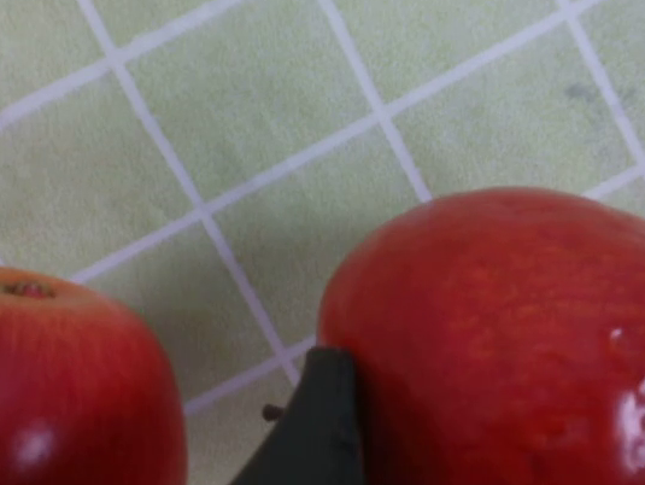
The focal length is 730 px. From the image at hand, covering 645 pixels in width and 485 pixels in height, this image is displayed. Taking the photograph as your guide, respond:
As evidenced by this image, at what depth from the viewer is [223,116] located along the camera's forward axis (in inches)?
6.89

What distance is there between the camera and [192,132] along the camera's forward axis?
0.17 meters

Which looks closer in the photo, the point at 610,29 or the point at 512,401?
the point at 512,401

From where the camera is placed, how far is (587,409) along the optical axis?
84mm

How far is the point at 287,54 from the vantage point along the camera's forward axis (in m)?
0.17

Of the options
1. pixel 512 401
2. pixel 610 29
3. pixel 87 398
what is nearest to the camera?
pixel 512 401

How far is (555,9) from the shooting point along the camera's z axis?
173 mm

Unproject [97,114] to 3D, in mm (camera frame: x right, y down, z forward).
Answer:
(-54, -31, 174)

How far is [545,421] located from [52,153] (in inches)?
5.29

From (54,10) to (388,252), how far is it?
0.366 ft

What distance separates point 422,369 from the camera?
0.10 meters

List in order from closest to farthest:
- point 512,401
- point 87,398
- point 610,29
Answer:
1. point 512,401
2. point 87,398
3. point 610,29

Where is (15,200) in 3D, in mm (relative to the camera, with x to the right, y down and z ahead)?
(-74, -10, 175)

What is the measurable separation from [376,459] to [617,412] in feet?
0.11

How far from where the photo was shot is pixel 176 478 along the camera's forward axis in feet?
0.45

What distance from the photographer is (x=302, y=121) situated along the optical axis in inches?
6.90

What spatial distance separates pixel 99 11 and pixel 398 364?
0.12m

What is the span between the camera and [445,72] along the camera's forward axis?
0.573ft

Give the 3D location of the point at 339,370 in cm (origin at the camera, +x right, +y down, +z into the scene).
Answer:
(0.2, 1.8, 10.1)

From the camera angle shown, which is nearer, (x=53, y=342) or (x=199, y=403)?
(x=53, y=342)

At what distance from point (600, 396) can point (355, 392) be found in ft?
0.10

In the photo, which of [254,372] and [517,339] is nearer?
[517,339]

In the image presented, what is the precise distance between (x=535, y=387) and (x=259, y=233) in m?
0.10
